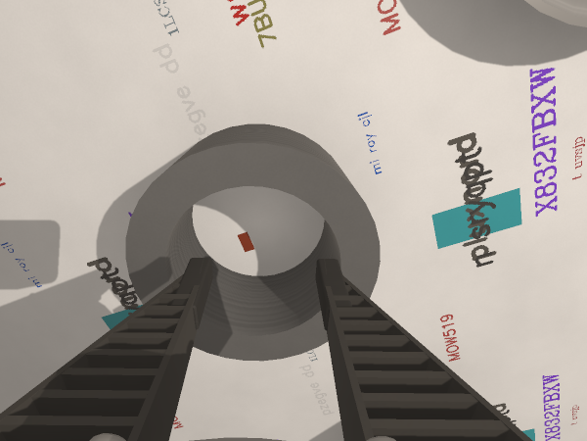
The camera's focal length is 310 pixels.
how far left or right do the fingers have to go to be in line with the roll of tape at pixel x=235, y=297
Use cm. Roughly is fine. Left: 2 centimetres.
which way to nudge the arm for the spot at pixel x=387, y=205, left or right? Right.
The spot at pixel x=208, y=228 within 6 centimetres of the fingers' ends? No.
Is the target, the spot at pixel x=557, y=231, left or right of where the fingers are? Right.
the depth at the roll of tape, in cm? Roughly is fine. About 17 centimetres.
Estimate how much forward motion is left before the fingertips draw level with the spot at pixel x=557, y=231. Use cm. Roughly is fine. About 7 centimetres.
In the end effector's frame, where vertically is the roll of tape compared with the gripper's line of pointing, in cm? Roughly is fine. Down: 5 centimetres.
